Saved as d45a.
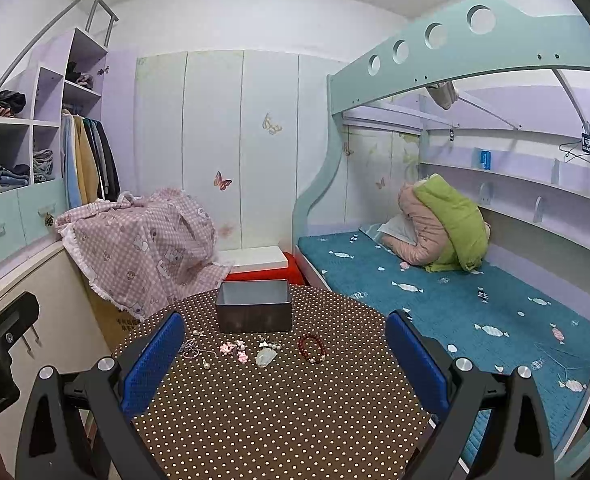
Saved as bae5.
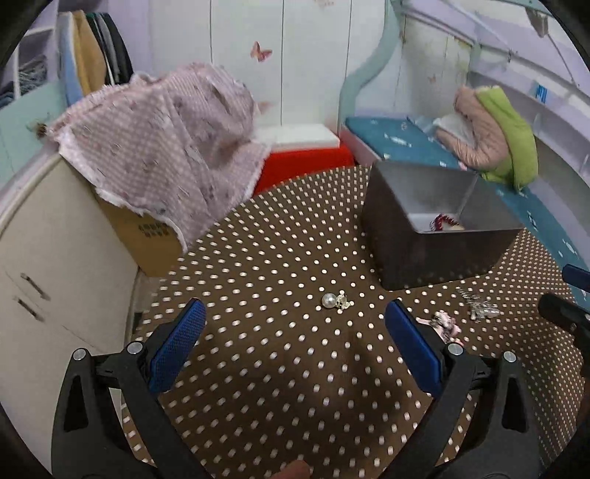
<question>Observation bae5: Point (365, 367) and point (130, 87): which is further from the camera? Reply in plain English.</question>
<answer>It would be point (130, 87).</answer>
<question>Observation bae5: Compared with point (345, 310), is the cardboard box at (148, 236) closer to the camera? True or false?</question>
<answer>False.</answer>
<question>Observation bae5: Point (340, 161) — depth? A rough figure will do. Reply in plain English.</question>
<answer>Somewhere near 118 centimeters.</answer>
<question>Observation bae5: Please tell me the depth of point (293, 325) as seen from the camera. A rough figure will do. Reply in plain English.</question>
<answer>It's 15 centimeters away.</answer>
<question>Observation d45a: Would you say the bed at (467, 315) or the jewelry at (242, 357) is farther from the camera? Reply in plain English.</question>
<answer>The bed is farther.</answer>
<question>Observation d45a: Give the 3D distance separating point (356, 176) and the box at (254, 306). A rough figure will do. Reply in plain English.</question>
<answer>~163 centimeters</answer>
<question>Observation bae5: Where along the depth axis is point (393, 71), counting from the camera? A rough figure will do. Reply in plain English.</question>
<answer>Roughly 110 centimeters from the viewpoint.</answer>
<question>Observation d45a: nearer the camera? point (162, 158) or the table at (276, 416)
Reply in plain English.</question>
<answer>Pretty sure it's the table at (276, 416).</answer>
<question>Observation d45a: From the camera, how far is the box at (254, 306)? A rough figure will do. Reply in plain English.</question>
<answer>The depth is 44 centimeters.</answer>
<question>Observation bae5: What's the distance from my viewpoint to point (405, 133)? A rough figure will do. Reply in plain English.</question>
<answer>Somewhere near 119 centimeters.</answer>
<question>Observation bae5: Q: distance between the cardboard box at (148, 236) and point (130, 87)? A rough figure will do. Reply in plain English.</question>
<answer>Roughly 64 centimeters.</answer>
